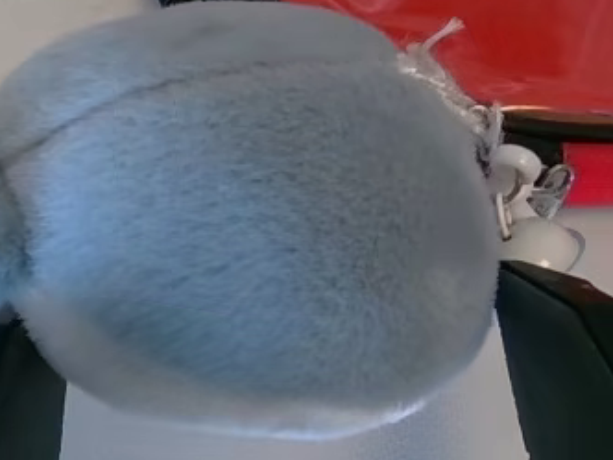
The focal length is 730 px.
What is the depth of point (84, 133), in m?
0.097
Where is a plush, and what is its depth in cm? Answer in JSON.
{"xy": [228, 213], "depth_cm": 9.3}
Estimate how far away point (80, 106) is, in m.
0.099
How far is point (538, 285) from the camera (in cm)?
10.7
